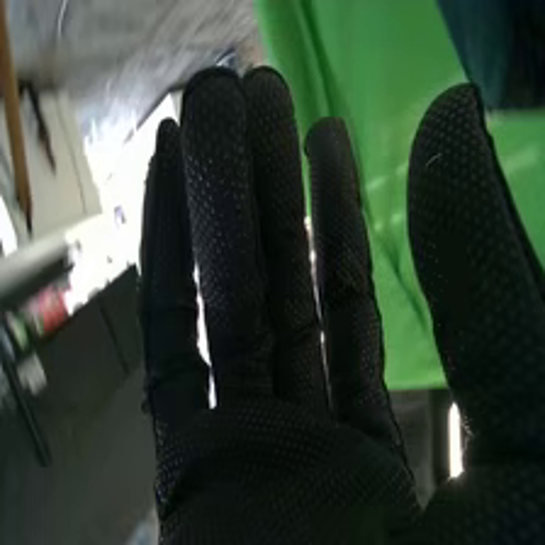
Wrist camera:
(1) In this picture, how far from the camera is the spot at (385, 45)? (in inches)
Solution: 43.5 inches
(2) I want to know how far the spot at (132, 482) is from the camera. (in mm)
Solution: 672 millimetres
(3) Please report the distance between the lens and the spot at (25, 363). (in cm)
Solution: 56.8 centimetres
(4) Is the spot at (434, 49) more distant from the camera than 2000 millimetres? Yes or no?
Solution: no
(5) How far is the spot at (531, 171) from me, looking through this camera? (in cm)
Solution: 100.6 centimetres
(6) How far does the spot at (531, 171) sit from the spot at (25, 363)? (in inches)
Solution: 61.5 inches
